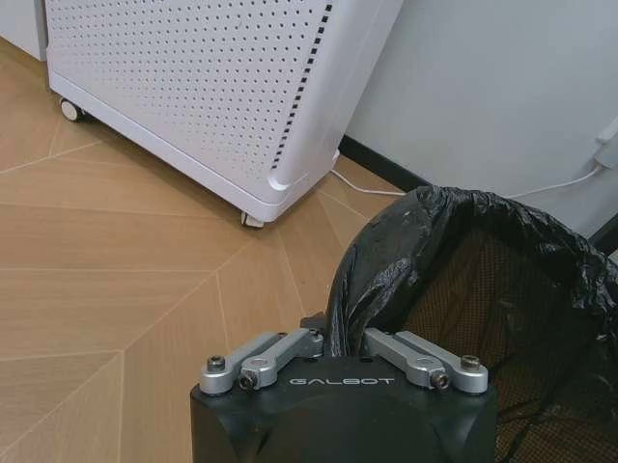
**Quick one: the surface at (143, 291) or the surface at (443, 30), which is farther out from the camera?**
The surface at (443, 30).

**Quick one: the surface at (360, 85) or the white perforated appliance at pixel (193, 87), which is farther out from the camera?**
The surface at (360, 85).

**Quick one: the surface at (215, 366) or the surface at (131, 399), which is farther out from the camera?**
The surface at (131, 399).

**the camera and the surface at (344, 77) less than 79 cm apart? (yes/no)**
Yes.

**How much distance separates the camera from the surface at (75, 237)? [centimeters]**
Around 60.7 cm.

**How far apart are the white perforated appliance at pixel (193, 87) and the surface at (344, 77) in real space, point to point? [centimeters]**
Around 24.8 cm.

